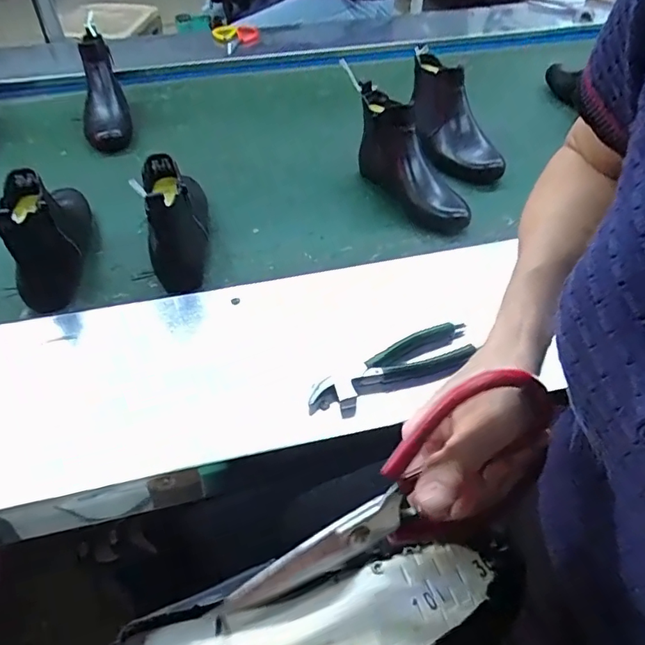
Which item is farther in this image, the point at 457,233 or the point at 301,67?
the point at 301,67

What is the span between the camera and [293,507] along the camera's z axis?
0.465 m

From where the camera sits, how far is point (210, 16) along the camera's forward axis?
57.30 inches

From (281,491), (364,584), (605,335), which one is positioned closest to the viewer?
(605,335)

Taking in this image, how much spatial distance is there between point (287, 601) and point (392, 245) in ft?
1.725

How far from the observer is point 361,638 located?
256 millimetres

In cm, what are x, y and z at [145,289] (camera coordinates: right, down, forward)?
(-23.2, -4.3, 66.3)

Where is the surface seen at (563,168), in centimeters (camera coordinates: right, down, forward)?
(17.9, -11.4, 37.5)

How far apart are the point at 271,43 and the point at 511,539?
1.247 meters

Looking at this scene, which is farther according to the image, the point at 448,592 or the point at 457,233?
the point at 457,233

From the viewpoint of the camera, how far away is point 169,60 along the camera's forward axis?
1109 mm

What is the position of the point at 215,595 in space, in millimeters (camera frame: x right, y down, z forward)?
(-57, 145, 269)

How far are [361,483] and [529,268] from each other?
257mm

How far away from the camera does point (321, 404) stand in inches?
19.50

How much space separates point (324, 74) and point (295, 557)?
1.128m

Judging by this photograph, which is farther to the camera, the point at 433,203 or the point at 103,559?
the point at 103,559

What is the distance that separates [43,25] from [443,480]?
1.927m

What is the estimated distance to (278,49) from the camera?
1.217 metres

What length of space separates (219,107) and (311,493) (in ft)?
2.768

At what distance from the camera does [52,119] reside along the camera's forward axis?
3.302 feet

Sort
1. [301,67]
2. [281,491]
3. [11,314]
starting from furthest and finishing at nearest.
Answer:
[301,67] → [11,314] → [281,491]

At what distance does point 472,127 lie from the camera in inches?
31.82

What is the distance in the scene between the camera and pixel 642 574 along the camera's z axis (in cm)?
22.3
